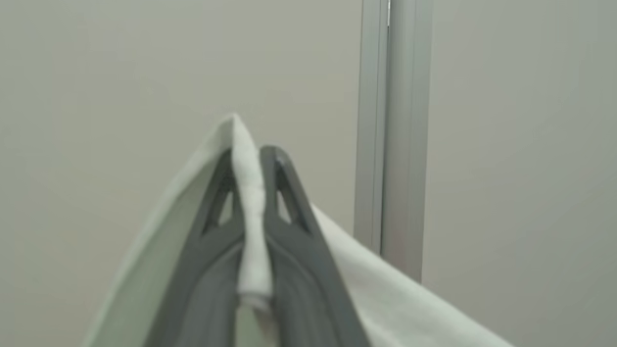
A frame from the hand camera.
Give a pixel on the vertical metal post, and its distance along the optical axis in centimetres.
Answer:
column 401, row 27, 44 centimeters
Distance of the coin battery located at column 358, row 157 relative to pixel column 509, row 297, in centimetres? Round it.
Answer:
Not in frame
